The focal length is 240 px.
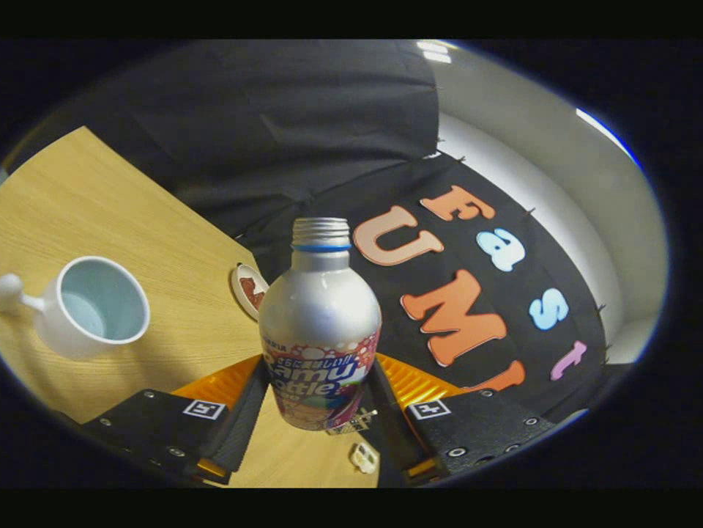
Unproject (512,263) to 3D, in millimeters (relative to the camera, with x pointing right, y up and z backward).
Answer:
(600, 9, -742)

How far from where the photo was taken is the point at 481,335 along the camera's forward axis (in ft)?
2.179

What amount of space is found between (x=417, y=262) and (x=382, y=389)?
2.394ft

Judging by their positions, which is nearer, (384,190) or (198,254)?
(198,254)

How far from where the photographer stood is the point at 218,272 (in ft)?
1.482

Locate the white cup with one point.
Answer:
(89, 306)

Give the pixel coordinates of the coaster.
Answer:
(248,287)

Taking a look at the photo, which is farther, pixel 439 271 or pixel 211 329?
pixel 439 271

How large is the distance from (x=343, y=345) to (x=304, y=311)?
0.081 feet

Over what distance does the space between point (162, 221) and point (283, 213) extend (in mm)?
539

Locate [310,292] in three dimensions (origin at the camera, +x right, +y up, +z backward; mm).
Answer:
(-18, -14, -101)

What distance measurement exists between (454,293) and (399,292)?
18.6 cm

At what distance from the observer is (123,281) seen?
0.335ft

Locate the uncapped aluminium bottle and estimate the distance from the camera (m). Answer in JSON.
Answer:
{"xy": [320, 315], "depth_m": 0.097}

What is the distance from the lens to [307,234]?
10.3 cm

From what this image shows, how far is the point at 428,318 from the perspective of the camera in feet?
2.345

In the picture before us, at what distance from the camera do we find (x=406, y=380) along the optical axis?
10.5 centimetres

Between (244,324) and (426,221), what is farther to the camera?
(426,221)

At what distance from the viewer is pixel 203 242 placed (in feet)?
1.470

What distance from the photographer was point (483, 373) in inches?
24.15
